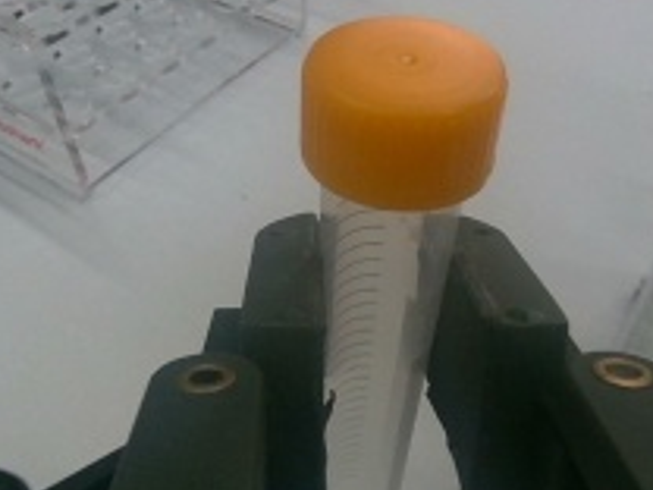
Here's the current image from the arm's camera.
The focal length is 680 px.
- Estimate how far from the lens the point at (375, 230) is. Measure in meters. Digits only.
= 0.072
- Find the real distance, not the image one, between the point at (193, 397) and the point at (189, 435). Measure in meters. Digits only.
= 0.006
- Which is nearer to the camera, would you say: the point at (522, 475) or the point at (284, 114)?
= point at (522, 475)
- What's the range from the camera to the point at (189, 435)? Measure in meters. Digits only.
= 0.064
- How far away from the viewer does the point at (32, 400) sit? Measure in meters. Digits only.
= 0.217
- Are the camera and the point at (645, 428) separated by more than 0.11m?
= no
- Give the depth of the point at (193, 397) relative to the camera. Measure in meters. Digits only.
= 0.069
